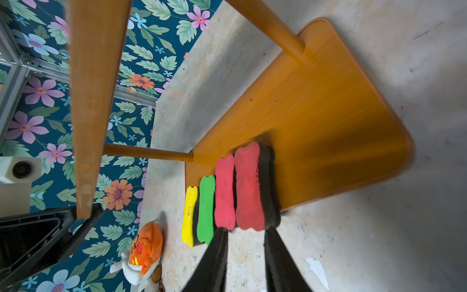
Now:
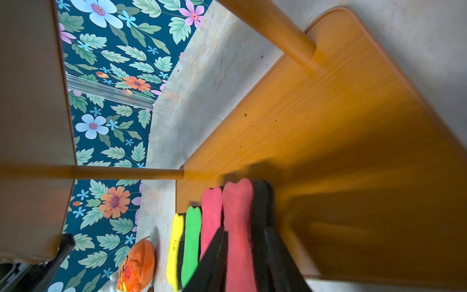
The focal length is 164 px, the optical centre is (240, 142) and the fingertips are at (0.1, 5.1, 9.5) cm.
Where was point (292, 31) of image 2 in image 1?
[288, 33]
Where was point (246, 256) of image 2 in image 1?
[255, 193]
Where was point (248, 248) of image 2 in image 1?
[257, 187]
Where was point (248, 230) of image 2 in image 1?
[256, 176]
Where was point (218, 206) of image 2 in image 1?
[231, 168]
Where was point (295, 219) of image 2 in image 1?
[289, 167]
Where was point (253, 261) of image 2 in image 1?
[260, 195]
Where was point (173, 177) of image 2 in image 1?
[183, 158]
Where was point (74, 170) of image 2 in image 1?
[105, 147]
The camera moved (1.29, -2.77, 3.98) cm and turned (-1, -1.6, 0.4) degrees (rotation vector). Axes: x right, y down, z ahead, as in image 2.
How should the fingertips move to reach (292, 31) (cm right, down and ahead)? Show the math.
Match in image 1: (288, 33)
Lens distortion: small
Corrected for the turn = (288, 33) rotated by (1, 1.6, -0.4) degrees = (293, 27)
Shift in y = 27 - 31 = -4 px, too small to triangulate
Depth by eye ≈ 10.0 cm
Right of the camera ≈ 3.2 cm
Down from the camera ≈ -6.3 cm
Offset = (right, down, depth) - fingertips = (3.2, -6.3, 10.0) - (0.1, 5.1, 9.5) = (3.1, -11.4, 0.5) cm
If I closed now, would that point be between the fingertips? no
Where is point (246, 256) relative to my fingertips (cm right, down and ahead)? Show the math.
Match in image 1: (255, 193)
Lens distortion: small
Corrected for the turn = (255, 193) rotated by (1, 1.6, -0.4) degrees = (260, 190)
Shift in y = 190 - 256 = -66 px
Pixels from centre = 190 - 142 = 48 px
Depth = (focal length * move down - pixels from centre * move ahead) / shift = (164 * (-2.77) - 48 * 3.98) / (-66) = (-454.28 - 191.04) / (-66) = -645.32 / (-66) = 9.8 cm
Right of the camera ≈ 0.4 cm
Down from the camera ≈ 6.4 cm
Offset = (right, down, depth) - fingertips = (0.4, 6.4, 9.8) - (0.1, 5.1, 9.5) = (0.3, 1.3, 0.3) cm
If I closed now, would that point be between the fingertips? maybe
